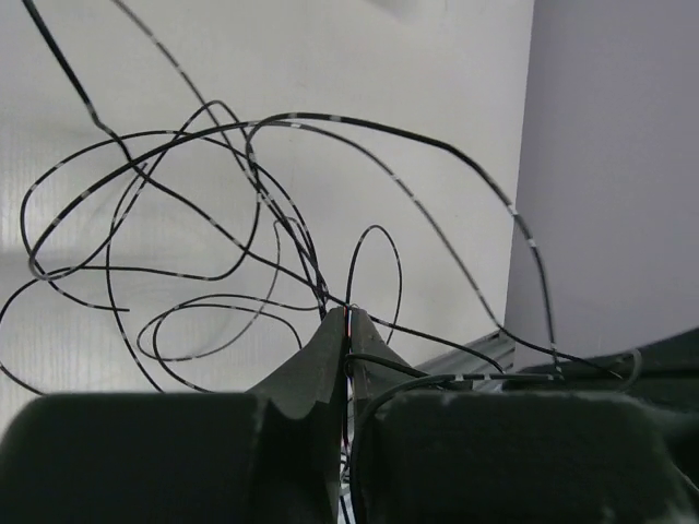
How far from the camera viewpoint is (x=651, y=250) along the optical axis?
2.101 ft

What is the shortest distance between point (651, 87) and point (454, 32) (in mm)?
393

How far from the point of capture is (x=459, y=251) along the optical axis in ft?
1.76

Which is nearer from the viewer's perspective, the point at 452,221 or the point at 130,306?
the point at 130,306

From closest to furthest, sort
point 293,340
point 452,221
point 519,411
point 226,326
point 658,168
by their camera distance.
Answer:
point 519,411, point 226,326, point 293,340, point 452,221, point 658,168

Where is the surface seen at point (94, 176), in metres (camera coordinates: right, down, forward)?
(-0.125, -0.051, 0.222)

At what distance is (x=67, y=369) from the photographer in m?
0.22

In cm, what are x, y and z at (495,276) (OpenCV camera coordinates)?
(25.4, 0.5, 65.7)

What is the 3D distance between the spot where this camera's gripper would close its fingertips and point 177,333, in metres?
0.15

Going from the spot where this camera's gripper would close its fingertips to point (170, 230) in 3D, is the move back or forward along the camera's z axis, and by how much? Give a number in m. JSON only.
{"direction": "forward", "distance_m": 0.106}

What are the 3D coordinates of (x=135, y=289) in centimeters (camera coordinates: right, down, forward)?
(-11.4, 0.9, 24.5)

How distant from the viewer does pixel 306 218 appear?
0.34m

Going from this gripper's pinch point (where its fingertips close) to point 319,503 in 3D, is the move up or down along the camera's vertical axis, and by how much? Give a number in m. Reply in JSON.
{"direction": "down", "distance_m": 0.021}

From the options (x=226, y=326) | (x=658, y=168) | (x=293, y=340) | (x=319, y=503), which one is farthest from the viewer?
(x=658, y=168)

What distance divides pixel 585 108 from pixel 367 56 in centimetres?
52.4

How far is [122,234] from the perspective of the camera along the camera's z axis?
23.6 cm

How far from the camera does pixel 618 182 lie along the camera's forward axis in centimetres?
66.6

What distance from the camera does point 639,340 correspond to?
2.143 feet

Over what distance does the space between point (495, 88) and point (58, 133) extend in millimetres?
559

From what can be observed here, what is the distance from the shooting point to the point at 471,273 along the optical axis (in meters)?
0.57

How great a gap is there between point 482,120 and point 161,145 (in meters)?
0.45

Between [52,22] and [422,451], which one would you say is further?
[52,22]

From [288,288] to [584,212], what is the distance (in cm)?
60.5

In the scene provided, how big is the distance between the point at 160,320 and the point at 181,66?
0.499 feet

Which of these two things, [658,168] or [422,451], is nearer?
[422,451]

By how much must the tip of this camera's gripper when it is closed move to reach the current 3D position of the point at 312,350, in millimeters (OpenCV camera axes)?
(-3, 1, -48)

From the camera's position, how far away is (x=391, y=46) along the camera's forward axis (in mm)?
391
